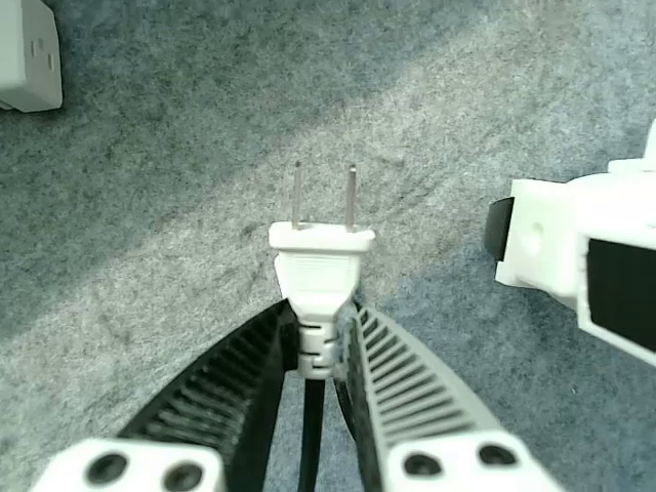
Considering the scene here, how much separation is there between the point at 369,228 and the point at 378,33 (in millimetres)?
100

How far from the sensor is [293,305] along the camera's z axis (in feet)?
0.416

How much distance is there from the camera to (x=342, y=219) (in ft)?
0.753

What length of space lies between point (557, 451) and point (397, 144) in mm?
172

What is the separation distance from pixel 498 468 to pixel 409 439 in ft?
0.049

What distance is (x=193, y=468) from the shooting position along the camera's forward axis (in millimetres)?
71

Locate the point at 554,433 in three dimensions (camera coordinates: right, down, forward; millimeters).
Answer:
(111, 92, 230)

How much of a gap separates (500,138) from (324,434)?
172 millimetres

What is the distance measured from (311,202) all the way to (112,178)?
96mm

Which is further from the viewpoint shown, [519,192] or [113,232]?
[113,232]

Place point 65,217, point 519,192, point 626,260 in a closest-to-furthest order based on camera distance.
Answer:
point 626,260 → point 519,192 → point 65,217

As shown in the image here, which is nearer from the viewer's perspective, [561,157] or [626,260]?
[626,260]

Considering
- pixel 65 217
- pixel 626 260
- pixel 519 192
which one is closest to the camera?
pixel 626 260

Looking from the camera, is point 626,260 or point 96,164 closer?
point 626,260

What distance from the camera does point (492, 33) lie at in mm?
242

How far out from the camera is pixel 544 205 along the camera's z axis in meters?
0.149

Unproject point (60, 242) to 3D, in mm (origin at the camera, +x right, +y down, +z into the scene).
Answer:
(-126, -2, 219)

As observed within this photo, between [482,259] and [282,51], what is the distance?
0.145 m

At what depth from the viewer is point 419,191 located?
23.4cm

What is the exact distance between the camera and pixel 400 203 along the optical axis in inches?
9.15

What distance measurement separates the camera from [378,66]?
23.7 cm

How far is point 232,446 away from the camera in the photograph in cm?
7.9

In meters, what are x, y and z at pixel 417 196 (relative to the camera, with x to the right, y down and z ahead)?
(0.045, -0.026, 0.233)
